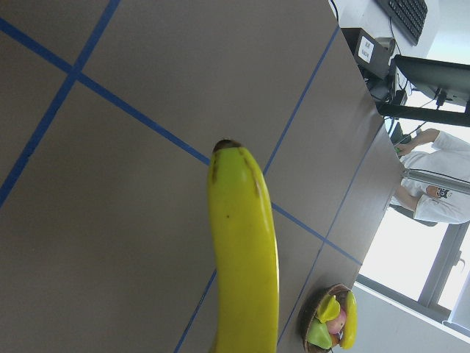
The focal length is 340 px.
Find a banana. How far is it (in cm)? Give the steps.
Pixel: (240, 213)
Endpoints: (214, 246), (276, 245)
Apparent span = √((276 − 214)² + (246 − 245)²) = 62 px
Actual span ≈ 3.3 cm
Depth = focal length × actual span / apparent span = 340 × 3.3 / 62 = 18.1 cm
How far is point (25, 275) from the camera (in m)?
0.40
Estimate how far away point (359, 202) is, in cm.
107.1
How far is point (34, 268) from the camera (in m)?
0.40
